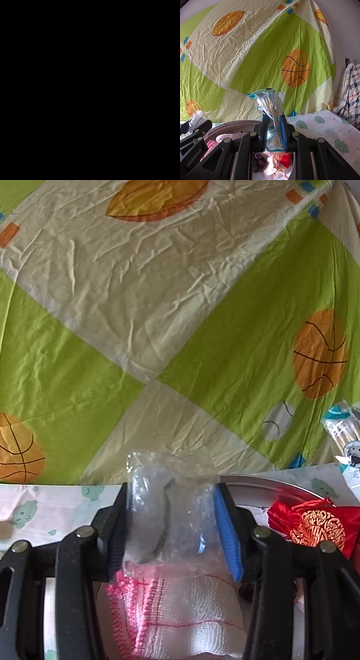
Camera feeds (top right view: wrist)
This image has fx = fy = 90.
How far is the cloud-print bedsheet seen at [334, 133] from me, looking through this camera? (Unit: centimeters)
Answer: Estimated at 21.3cm.
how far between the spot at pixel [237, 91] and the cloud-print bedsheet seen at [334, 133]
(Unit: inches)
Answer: Estimated: 16.6in.
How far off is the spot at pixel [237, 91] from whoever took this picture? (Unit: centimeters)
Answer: Estimated at 33.9cm.
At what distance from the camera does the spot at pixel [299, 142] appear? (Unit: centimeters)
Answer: That's 6.1cm.
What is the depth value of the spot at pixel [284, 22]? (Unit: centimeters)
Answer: Roughly 27.8cm.
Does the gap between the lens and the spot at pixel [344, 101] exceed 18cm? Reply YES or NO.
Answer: YES
